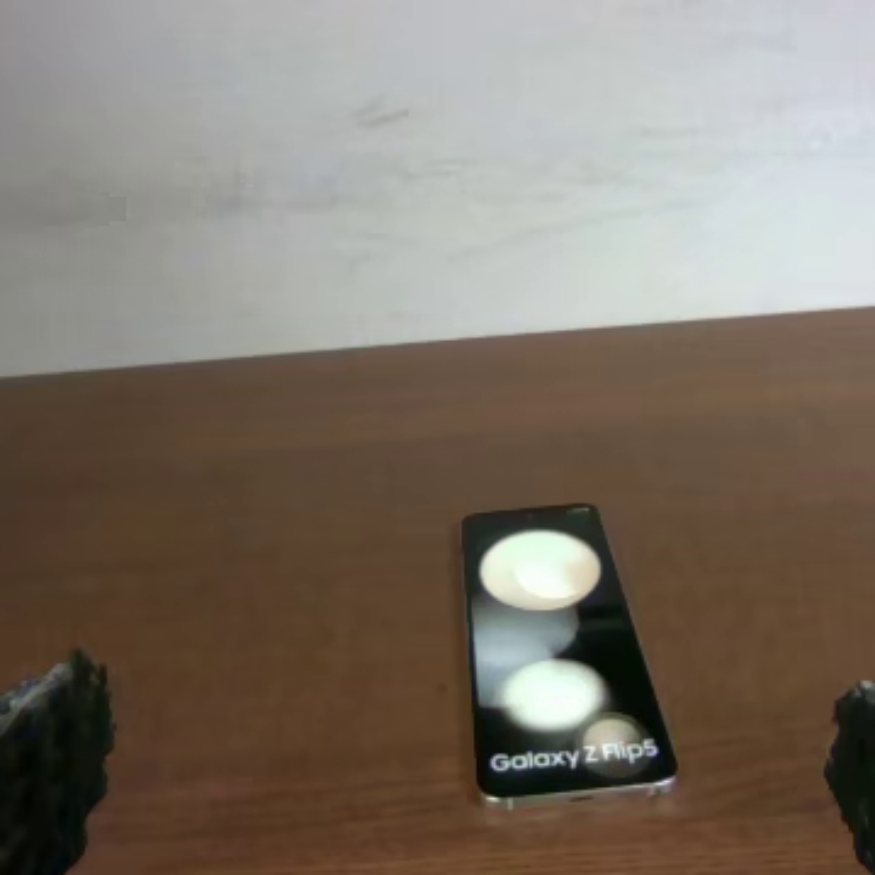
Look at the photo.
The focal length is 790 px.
In the pointing direction, the distance still to close between the jaws and the phone at pixel x=565, y=703 is 0.16 m.
Laterally, the phone at pixel x=565, y=703 lies away from the gripper tips by 0.03 m to the right.
